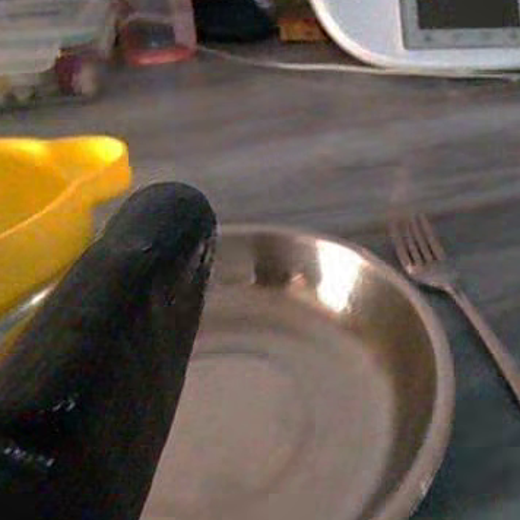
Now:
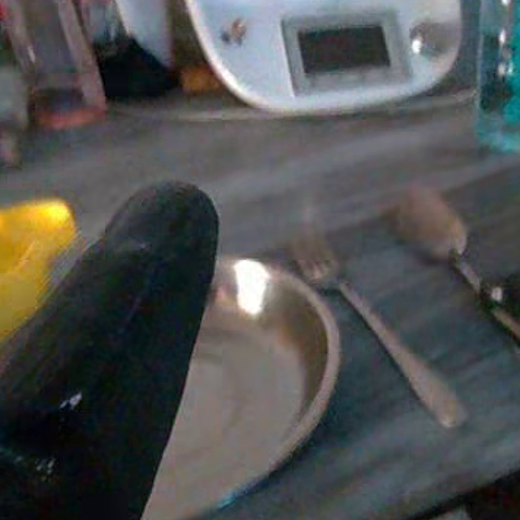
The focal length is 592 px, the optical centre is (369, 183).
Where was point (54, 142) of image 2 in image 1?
[139, 79]
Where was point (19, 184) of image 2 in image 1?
[93, 119]
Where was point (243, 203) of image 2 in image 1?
[335, 168]
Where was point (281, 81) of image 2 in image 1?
[390, 32]
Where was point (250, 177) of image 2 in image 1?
[345, 138]
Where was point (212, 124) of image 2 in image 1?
[307, 77]
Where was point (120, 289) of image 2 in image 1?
on the gripper
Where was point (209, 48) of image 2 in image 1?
out of view
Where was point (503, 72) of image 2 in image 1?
out of view
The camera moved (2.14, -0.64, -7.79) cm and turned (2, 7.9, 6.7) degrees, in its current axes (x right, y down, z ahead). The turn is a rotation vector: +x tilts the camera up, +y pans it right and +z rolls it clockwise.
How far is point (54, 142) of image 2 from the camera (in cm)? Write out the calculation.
In image 1: (139, 79)
Lens distortion: small
Without the rotation = (139, 79) rotated by (-2, -7.9, -6.7) degrees = (30, 128)
Disparity in x = 30 - 54 = -24 px
Pixels from centre = 30 - 369 = -339 px
Depth = (focal length * move right - pixels from centre * move ahead) / disparity = (592 * 2.14 - (-339) * (-7.79)) / (-24) = (1266.88 - 2640.81) / (-24) = -1373.93 / (-24) = 57.2 cm
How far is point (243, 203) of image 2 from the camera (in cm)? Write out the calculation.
In image 1: (335, 168)
Lens distortion: small
Without the rotation = (335, 168) rotated by (-2, -7.9, -6.7) degrees = (252, 198)
Disparity in x = 252 - 243 = 9 px, too small to triangulate
Estimated depth ≈ 44.3 cm
